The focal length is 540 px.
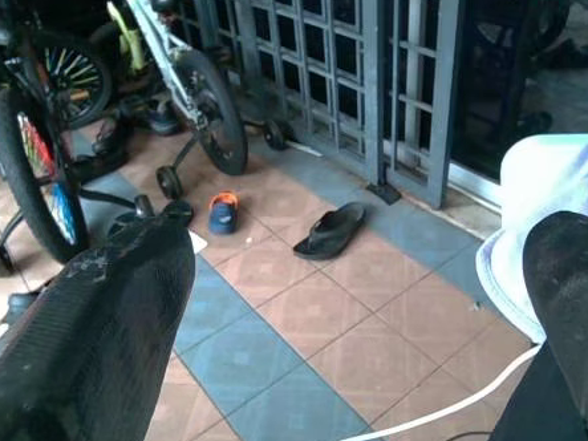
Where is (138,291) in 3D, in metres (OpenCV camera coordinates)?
(-0.021, 0.010, 0.076)

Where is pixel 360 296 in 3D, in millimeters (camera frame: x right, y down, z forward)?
(143, 162, 1148)

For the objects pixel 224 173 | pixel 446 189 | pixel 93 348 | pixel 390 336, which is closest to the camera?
pixel 93 348

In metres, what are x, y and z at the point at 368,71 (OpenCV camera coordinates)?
(0.176, -0.351, 1.260)

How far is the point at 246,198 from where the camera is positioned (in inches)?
57.17

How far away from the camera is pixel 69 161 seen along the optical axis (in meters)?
1.347

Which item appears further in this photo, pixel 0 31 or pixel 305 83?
pixel 305 83

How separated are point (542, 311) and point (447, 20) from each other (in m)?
1.083

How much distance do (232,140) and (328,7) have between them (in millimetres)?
407

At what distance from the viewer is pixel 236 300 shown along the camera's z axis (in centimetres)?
118.2

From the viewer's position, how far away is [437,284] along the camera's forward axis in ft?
3.764

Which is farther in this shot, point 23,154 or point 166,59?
point 166,59

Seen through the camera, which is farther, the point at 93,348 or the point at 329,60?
the point at 329,60

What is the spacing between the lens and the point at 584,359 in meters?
0.081

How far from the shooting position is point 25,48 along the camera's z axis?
4.316 feet

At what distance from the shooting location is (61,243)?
3.942 ft

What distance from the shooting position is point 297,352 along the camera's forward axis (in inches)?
41.87

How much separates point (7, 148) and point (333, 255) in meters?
0.715

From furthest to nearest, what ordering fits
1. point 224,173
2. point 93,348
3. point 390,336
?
1. point 224,173
2. point 390,336
3. point 93,348

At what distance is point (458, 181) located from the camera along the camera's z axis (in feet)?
4.423

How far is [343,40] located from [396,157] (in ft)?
1.057

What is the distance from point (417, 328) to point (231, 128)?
69.0 cm
